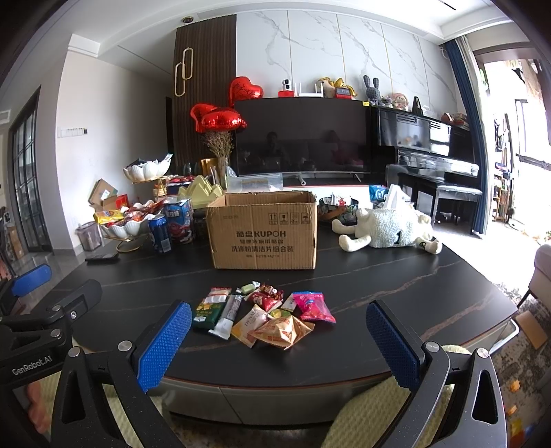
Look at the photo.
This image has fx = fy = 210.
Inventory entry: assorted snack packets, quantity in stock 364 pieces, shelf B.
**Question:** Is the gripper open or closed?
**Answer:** Open

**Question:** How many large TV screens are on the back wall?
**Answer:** One

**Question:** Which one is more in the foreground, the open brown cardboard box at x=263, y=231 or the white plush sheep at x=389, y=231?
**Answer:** the open brown cardboard box

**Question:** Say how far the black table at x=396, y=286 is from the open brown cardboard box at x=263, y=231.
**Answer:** 305 mm

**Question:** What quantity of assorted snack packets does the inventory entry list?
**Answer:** The entry lists 364 pieces.

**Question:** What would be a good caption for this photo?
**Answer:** Snack packets and a cardboard box sit on a dark table in a living room with a large TV.

